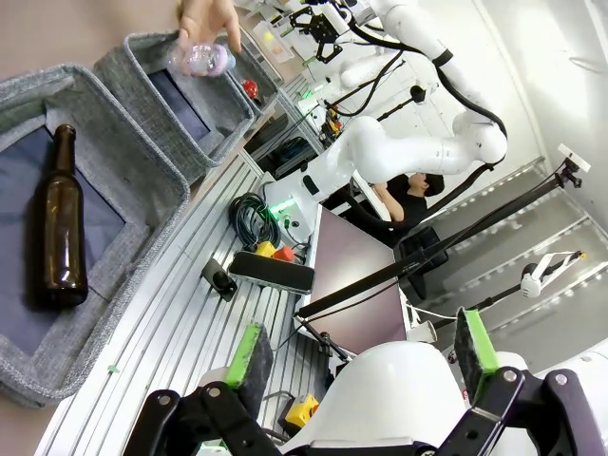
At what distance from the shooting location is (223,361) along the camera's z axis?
0.593 metres

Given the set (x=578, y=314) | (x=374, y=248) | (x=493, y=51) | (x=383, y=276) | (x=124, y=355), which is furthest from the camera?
(x=493, y=51)

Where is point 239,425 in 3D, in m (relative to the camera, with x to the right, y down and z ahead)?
(-0.017, 0.051, 0.081)

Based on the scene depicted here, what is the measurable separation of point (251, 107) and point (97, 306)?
0.525 meters

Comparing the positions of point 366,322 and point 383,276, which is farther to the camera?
point 366,322

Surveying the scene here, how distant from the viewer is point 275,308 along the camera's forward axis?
2.654 ft

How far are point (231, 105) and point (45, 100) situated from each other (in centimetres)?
40.4

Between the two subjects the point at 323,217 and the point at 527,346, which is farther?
the point at 527,346

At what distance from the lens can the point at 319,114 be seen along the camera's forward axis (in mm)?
1995

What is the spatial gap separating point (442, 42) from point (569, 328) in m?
2.528

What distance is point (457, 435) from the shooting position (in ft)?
0.226

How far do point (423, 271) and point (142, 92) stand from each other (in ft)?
10.173

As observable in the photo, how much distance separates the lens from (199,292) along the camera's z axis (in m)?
0.633

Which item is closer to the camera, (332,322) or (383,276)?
(383,276)

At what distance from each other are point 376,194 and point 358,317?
4.926ft

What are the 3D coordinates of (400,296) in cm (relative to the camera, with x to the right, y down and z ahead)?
(34.0, 22.6, 118.2)

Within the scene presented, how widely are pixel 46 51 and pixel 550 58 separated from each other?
3.354 meters

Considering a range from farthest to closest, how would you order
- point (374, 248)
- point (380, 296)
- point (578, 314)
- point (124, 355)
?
point (578, 314) > point (374, 248) > point (380, 296) > point (124, 355)

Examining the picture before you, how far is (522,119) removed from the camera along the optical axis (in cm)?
313.6

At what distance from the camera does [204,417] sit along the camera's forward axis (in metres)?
0.090

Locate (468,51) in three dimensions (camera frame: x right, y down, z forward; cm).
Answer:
(167.9, -186.4, 291.0)

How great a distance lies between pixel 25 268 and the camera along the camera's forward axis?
0.237 metres

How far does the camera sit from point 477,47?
286.8 centimetres
